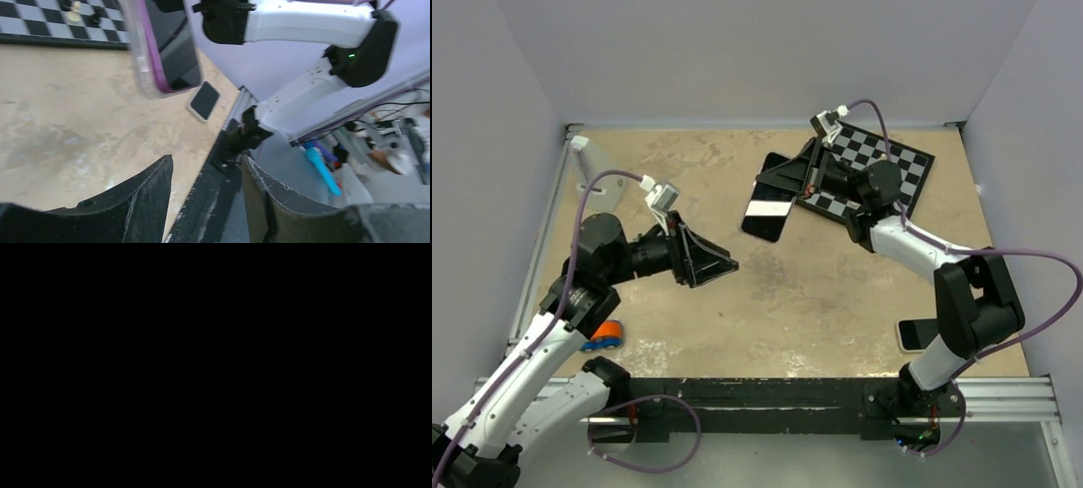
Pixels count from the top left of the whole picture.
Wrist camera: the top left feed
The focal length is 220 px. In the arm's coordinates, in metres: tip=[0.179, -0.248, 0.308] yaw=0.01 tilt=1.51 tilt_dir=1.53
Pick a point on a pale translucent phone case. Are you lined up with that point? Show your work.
Pale translucent phone case: at (136, 56)
Spot straight below the gripper: (92, 229)
Offset right in the picture ≈ -0.066 m, ignoring height (the point only appears right of the landing spot because of the viewpoint)
Offset up in the picture ≈ 0.045 m
Picture right, in the arm's axes = (cos(yaw), sin(yaw)) = (cos(0.01), sin(0.01)) = (1.000, 0.010)
Picture up, in the arm's axes = (-sin(yaw), cos(yaw)) = (-0.010, 1.000)
Move = offset right × picture right + offset up × picture up = -0.066 × (1.000, 0.010) + 0.045 × (-0.010, 1.000) = (-0.066, 0.044) m
Goal = tip + move = (0.179, -0.248) + (-0.066, 0.044) = (0.113, -0.204) m
Distance to move = √((-0.066)² + 0.044²) = 0.079 m
Lined up (within 0.02 m)? 0.079 ≥ 0.02, so no
